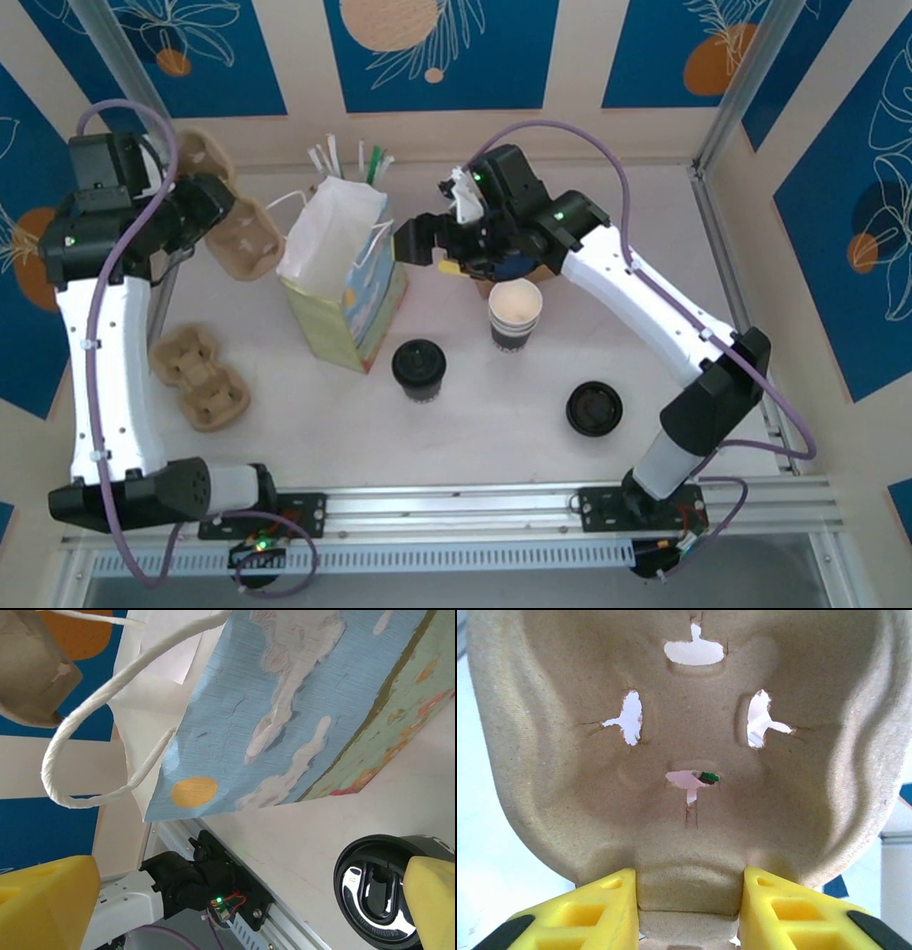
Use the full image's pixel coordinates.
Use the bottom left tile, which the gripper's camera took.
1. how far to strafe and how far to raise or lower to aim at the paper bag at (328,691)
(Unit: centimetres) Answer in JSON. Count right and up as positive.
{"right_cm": 4.6, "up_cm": 2.6}
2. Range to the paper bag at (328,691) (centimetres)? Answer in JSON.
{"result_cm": 18.7}
